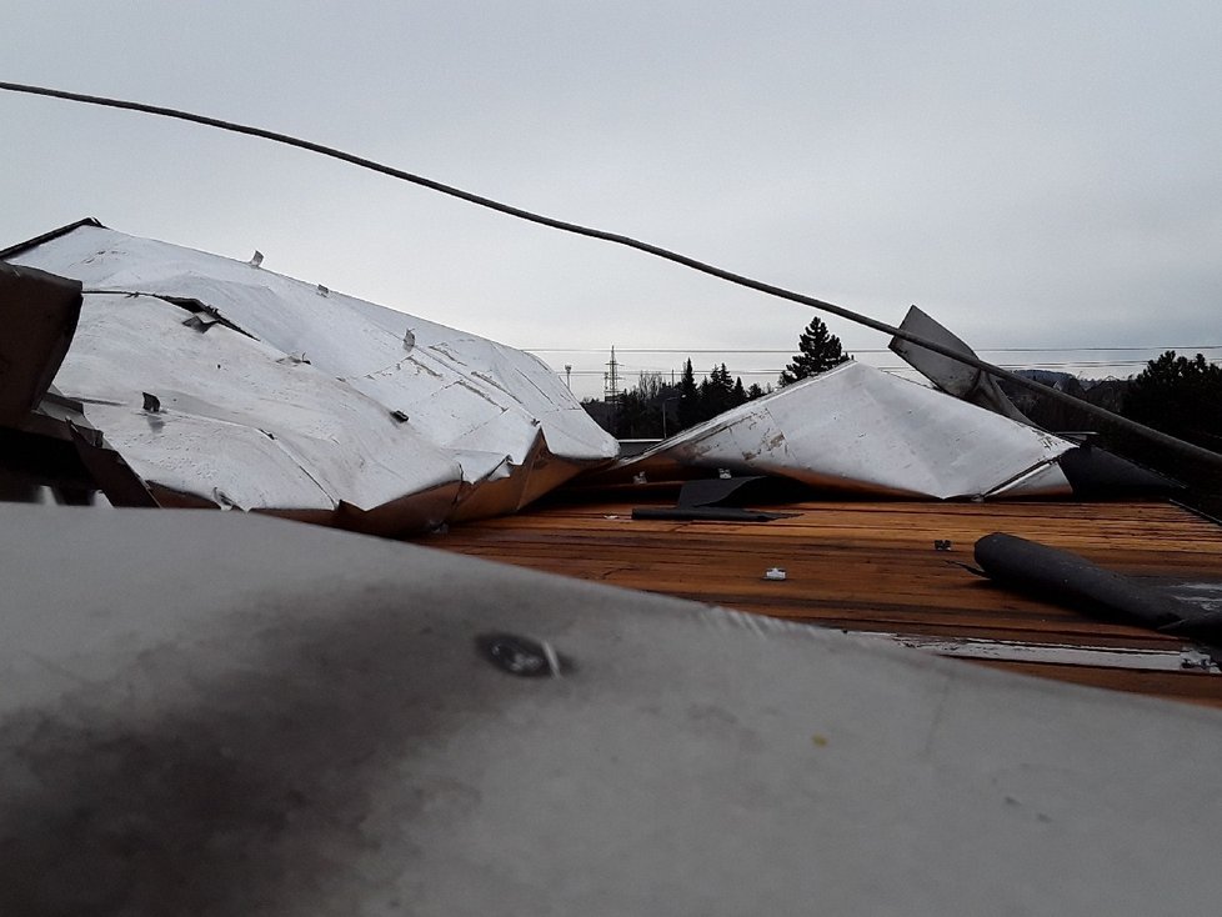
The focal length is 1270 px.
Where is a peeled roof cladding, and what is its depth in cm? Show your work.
Location: (301, 385)
Edges: (16, 260), (606, 460)
Span in pixels = sqrt((606 - 16)^2 + (460 - 260)^2) = 623 px
Physical span ≈ 236.9 cm
Depth = focal length * physical span / span in pixels = 1270 * 236.9 / 623 = 482.9 cm
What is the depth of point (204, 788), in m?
2.19
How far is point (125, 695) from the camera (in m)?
2.25
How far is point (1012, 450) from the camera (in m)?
6.21
